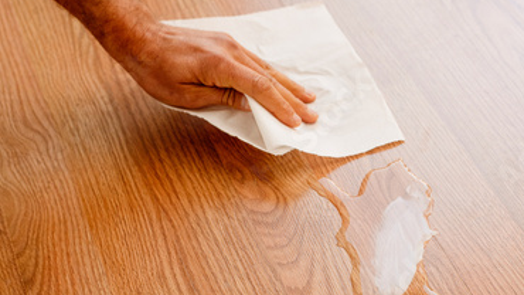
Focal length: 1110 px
> depth of the absorbent kitchen paper
Tell me briefly.
1.01 meters or so.
